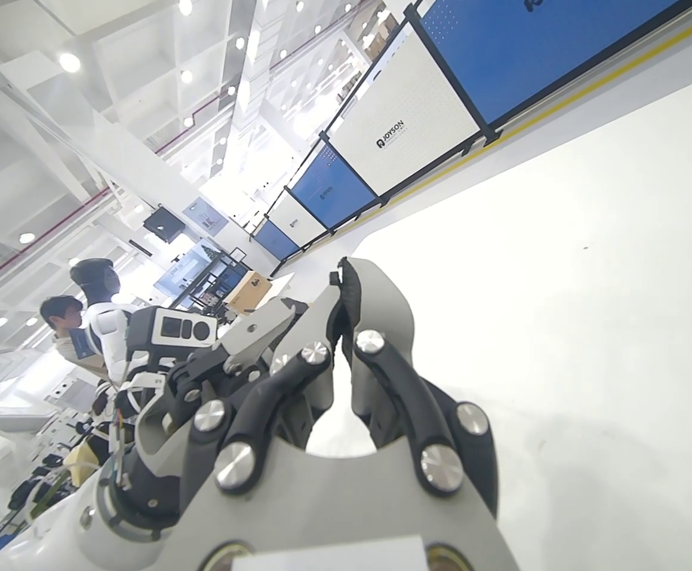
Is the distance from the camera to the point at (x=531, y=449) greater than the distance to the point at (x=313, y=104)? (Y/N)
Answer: N
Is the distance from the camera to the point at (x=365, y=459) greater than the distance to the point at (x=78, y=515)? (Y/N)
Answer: N
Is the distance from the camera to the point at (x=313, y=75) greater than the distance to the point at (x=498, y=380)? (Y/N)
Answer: Y
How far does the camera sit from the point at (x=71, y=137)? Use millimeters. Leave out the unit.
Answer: 2801
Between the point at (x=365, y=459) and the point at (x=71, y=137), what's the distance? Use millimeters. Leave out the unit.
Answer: 4188
